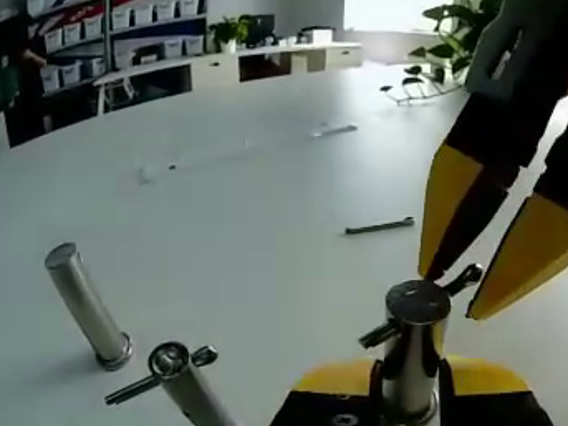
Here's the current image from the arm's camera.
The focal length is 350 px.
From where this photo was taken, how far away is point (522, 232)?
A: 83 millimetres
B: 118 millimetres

A

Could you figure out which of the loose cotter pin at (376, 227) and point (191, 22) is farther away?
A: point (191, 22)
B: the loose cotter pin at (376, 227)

A

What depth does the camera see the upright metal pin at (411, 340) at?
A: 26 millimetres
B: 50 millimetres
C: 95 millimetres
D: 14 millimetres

C

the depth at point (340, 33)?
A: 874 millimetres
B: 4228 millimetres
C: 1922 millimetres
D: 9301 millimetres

B

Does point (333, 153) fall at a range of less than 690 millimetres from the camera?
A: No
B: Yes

B

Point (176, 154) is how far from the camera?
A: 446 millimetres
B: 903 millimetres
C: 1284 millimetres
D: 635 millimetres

A

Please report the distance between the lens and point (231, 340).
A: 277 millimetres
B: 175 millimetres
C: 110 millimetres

B

